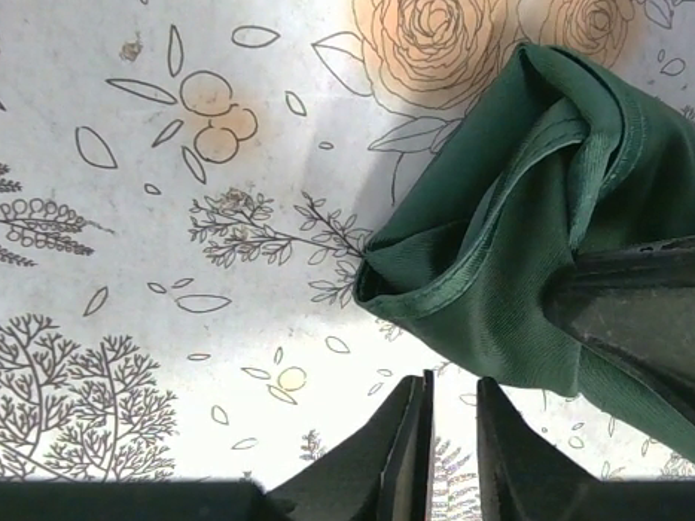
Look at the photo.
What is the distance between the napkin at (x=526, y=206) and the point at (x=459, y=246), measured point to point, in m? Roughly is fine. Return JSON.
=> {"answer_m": 0.02}
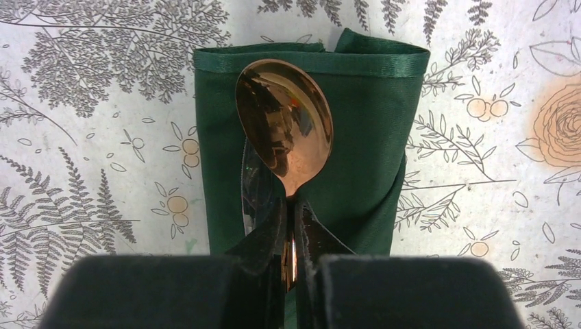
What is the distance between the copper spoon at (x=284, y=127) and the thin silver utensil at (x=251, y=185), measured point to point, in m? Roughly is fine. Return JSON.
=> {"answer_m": 0.05}
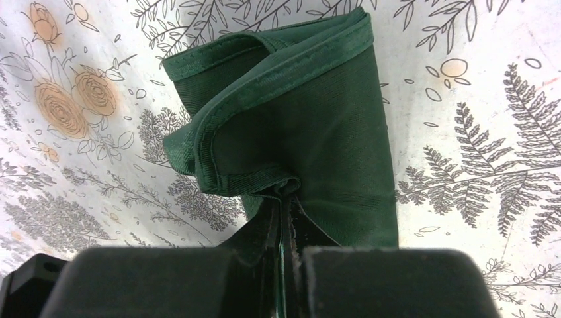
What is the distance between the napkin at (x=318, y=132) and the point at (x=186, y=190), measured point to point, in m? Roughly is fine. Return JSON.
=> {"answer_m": 0.11}
